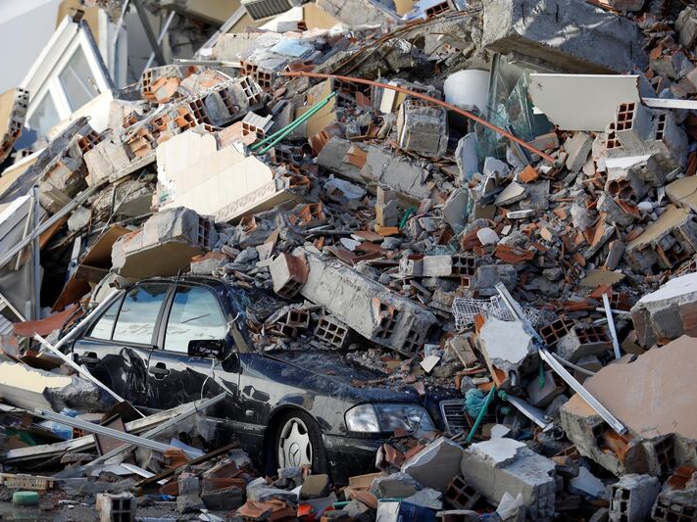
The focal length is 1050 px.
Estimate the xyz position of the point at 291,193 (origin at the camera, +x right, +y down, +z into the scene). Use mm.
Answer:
(-553, -658, 10237)

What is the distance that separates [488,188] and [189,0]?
1312 centimetres

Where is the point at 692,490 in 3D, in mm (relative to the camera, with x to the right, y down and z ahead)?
(1906, 1271, 5794)

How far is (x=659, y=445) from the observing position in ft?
20.7

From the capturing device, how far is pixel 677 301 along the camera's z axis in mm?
7237

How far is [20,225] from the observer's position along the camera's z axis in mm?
11827

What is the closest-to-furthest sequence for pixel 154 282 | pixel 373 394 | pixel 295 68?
pixel 373 394 < pixel 154 282 < pixel 295 68

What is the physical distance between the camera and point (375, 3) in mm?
14839

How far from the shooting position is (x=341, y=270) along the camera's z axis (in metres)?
8.73

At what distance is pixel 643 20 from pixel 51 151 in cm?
751

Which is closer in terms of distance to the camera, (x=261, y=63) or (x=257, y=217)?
(x=257, y=217)

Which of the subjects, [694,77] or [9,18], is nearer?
[694,77]

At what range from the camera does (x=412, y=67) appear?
1218 cm

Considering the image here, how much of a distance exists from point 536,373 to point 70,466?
134 inches

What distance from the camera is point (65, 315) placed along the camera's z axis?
1105 cm

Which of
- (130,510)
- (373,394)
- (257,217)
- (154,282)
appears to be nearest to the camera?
(130,510)

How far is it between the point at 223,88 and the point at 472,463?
6.81 meters

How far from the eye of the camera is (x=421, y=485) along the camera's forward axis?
6205mm

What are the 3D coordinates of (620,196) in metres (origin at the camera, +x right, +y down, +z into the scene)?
(2.39, -0.57, 9.20)

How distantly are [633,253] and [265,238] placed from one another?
3.31 m

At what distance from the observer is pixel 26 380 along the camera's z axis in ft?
29.1

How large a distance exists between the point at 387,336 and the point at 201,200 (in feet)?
11.6

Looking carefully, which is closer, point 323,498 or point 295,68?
point 323,498
